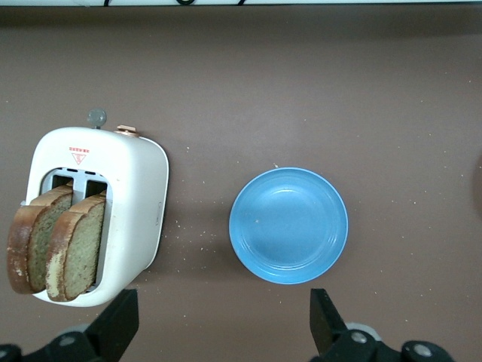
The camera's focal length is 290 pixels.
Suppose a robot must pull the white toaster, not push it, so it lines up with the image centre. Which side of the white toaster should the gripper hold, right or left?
right
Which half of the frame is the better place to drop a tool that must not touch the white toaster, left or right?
right
